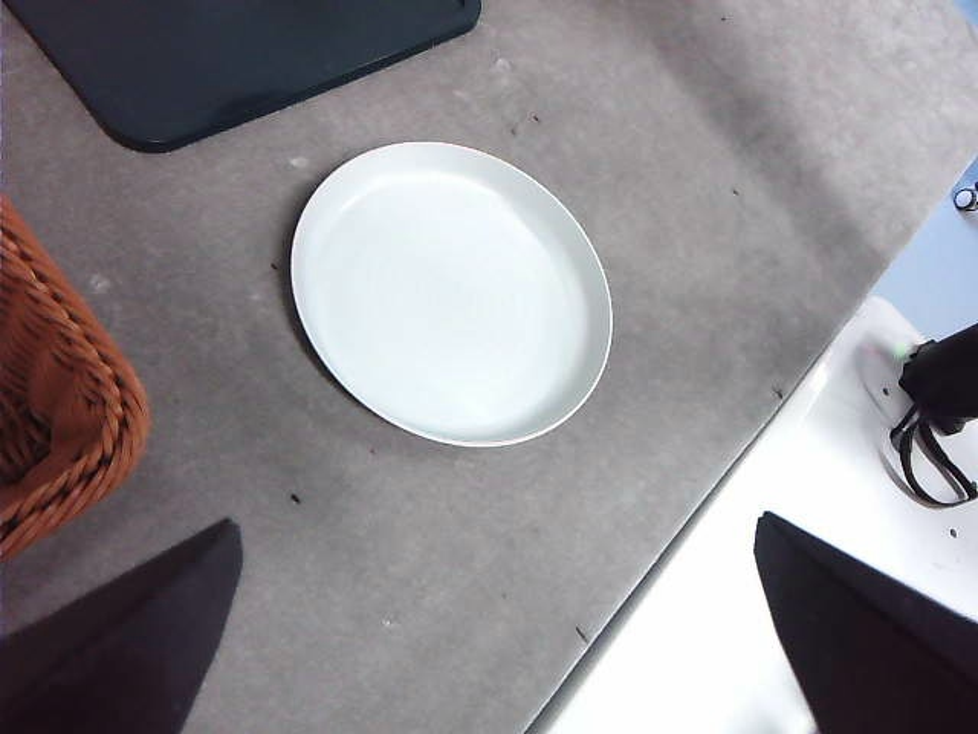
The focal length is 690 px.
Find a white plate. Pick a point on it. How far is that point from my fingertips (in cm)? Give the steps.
Where the fingertips would meet: pixel (506, 534), depth ≈ 12.3 cm
White plate: pixel (451, 292), depth ≈ 39.9 cm
Ahead = object depth − fingertip depth = 39.9 − 12.3 = 27.6 cm
Right of the fingertips ≈ -2.9 cm
Down from the fingertips ≈ -7.3 cm
Distance = √(ahead² + right² + down²) = √(27.6² + (-2.9)² + (-7.3)²) = 28.7 cm
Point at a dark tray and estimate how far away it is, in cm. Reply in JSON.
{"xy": [231, 63], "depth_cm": 39.6}
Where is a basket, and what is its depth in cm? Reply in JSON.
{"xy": [61, 415], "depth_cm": 27.3}
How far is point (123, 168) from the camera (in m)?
0.355
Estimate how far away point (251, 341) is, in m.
0.347
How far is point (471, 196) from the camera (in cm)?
42.9
